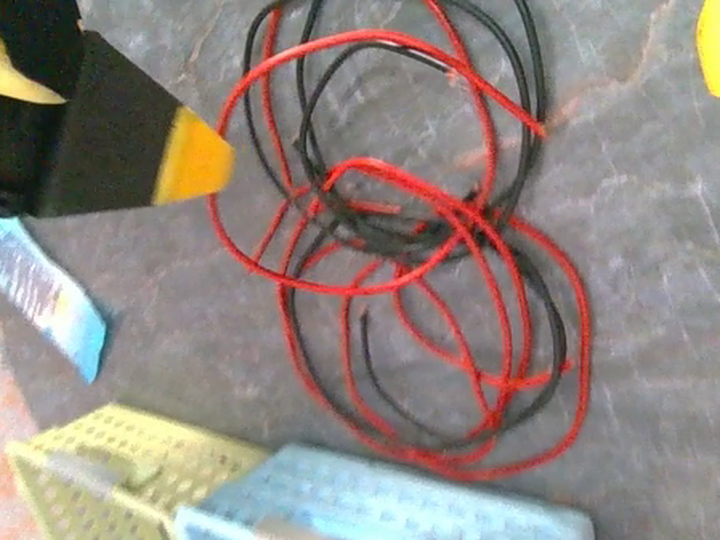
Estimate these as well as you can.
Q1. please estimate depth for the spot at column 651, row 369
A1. Approximately 9.2 inches

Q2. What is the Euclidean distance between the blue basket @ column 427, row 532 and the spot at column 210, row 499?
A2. Approximately 4.9 inches

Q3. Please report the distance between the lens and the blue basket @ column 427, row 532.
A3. Approximately 11.0 inches

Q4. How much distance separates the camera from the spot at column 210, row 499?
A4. Approximately 13.3 inches

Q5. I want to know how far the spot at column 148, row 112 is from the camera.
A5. Approximately 8.3 inches

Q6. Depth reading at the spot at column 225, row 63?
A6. Approximately 12.2 inches

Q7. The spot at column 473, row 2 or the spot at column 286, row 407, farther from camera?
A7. The spot at column 286, row 407

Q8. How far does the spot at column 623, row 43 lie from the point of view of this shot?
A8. Approximately 7.9 inches

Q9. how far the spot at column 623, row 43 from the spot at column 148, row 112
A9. Approximately 6.1 inches

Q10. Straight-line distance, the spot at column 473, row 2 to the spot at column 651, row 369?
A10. Approximately 6.0 inches

